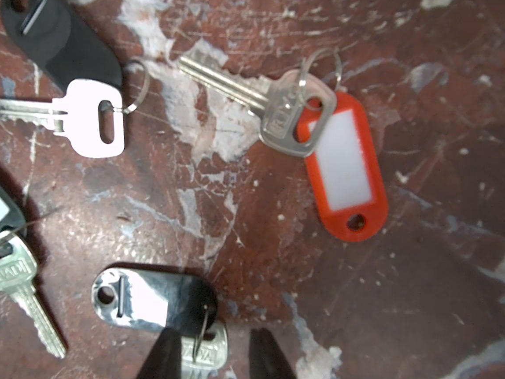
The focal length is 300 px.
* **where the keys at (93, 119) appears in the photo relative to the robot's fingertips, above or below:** above
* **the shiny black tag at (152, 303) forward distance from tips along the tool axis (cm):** 1.8
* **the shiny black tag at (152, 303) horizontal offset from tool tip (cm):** 2.4 to the left
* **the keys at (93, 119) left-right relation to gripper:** left
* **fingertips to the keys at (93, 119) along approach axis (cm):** 3.8
